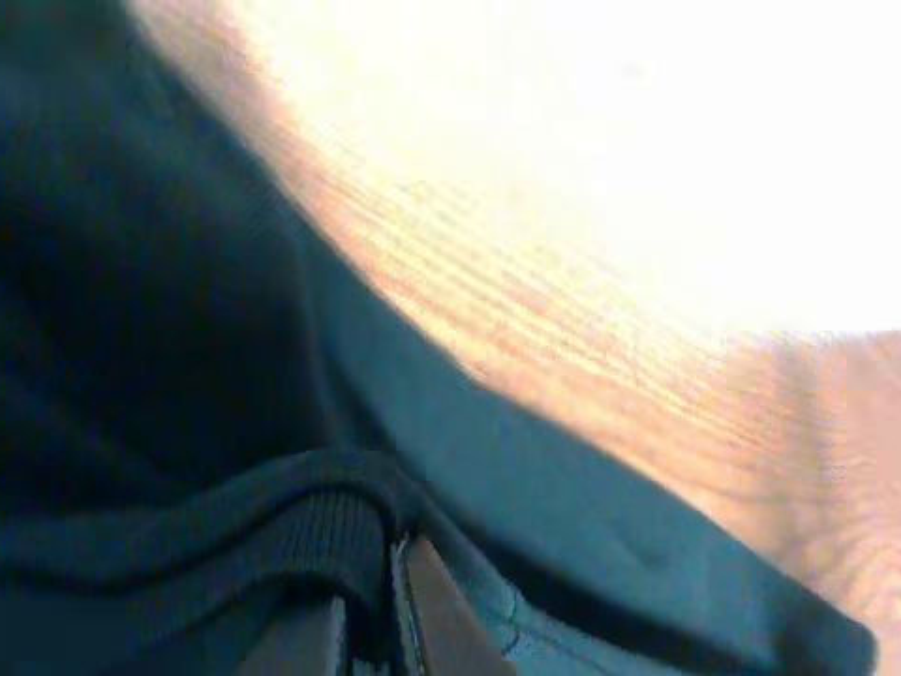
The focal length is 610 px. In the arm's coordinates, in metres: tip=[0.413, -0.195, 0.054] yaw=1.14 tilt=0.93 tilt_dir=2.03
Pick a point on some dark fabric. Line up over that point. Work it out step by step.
Dark fabric: at (76, 329)
Spot straight below the gripper: (218, 531)
Gap right in the picture: about -0.032 m
Gap up in the picture: about 0.040 m
Picture right, in the arm's axes = (cos(yaw), sin(yaw)) = (cos(1.14), sin(1.14)) = (0.418, 0.909)
Picture up, in the arm's axes = (-sin(yaw), cos(yaw)) = (-0.909, 0.418)
Move = gap right * picture right + gap up * picture up = -0.032 * (0.418, 0.909) + 0.040 * (-0.909, 0.418) = (-0.050, -0.012) m
Target = tip + move = (0.413, -0.195) + (-0.050, -0.012) = (0.363, -0.207) m
Distance to move = sqrt((-0.050)^2 + (-0.012)^2) = 0.051 m
Lined up to begin with (within 0.02 m)? 0.051 >= 0.02, so no
